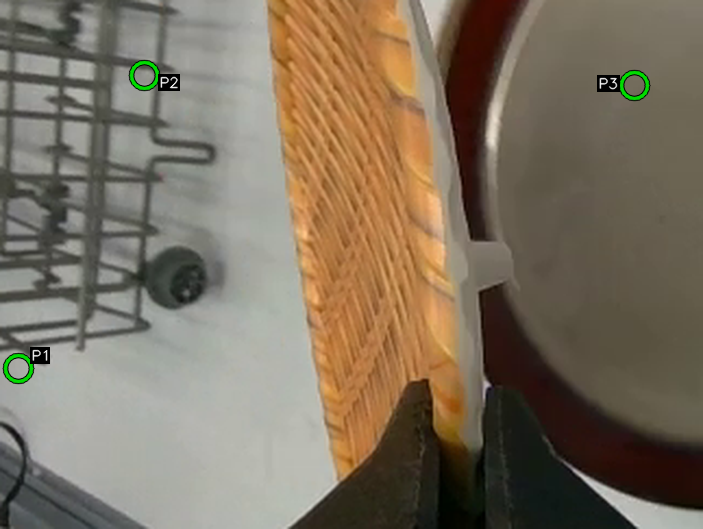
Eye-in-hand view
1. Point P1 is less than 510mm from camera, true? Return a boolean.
false
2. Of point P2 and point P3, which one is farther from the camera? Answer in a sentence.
The more distant is point P2.
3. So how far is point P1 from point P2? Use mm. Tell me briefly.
About 285mm.
